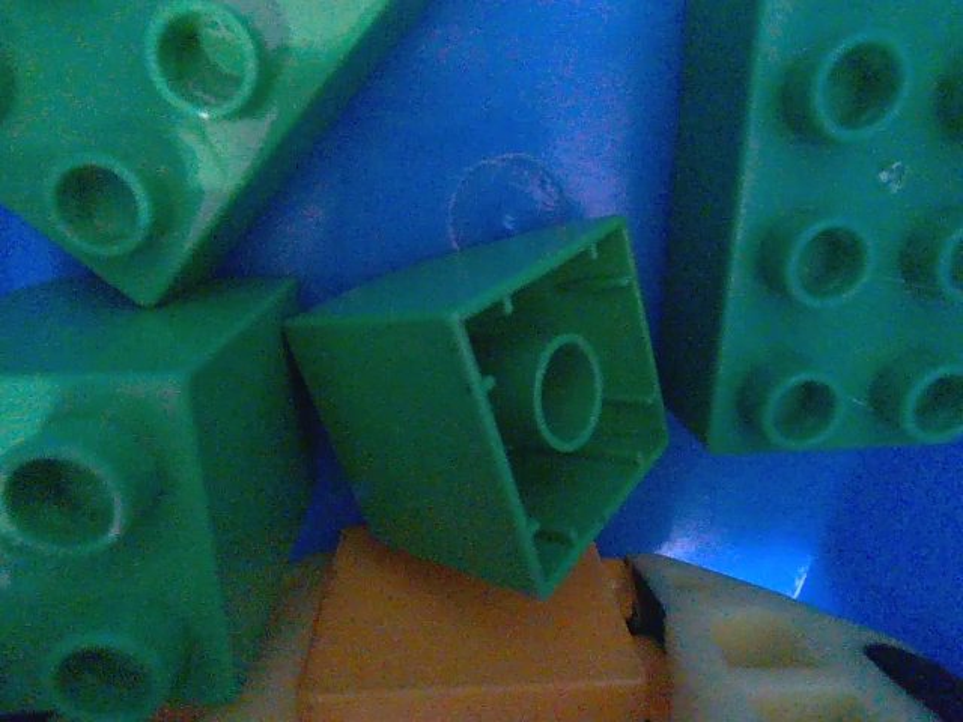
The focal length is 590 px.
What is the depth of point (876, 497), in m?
0.094
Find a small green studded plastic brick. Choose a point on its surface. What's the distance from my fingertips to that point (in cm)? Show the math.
Where the fingertips would meet: pixel (483, 585), depth ≈ 9.3 cm
Small green studded plastic brick: pixel (483, 382), depth ≈ 5.0 cm
Forward = object depth − fingertip depth = 5.0 − 9.3 = -4.3 cm
Right of the fingertips ≈ -0.1 cm
Down from the fingertips ≈ -3.3 cm
Total distance = √(forward² + right² + down²) = √((-4.3)² + (-0.1)² + (-3.3)²) = 5.4 cm
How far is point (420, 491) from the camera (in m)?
0.062
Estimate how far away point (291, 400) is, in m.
0.070
